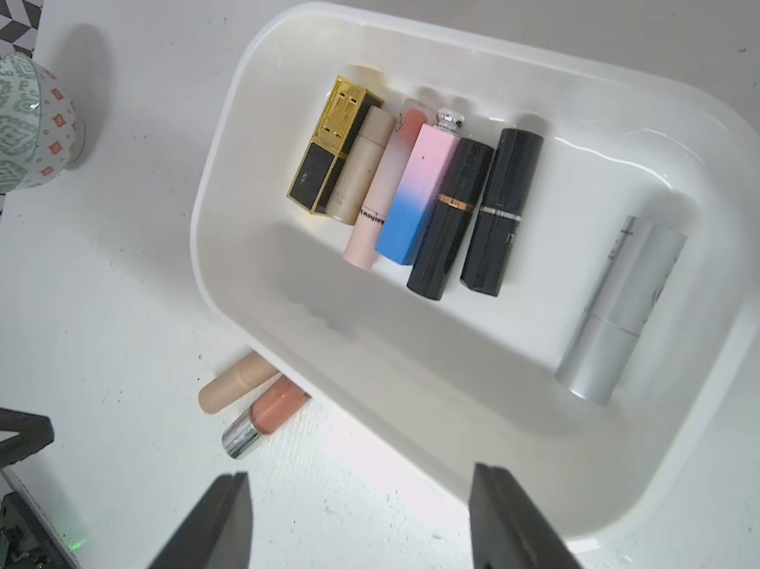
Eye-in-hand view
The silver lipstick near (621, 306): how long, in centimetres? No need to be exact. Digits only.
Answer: 8
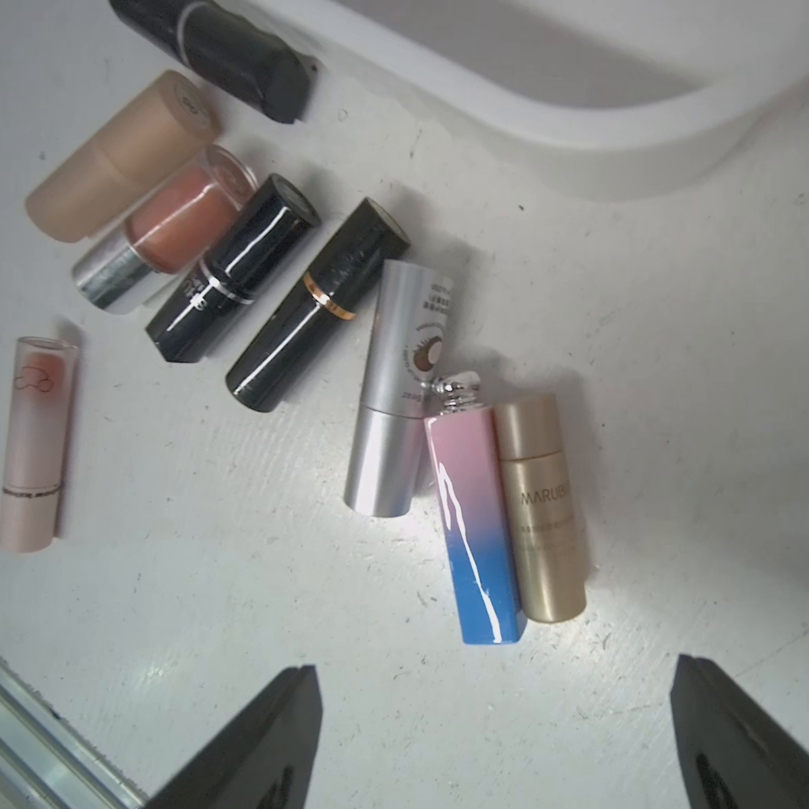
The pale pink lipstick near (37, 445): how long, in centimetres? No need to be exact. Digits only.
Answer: 9
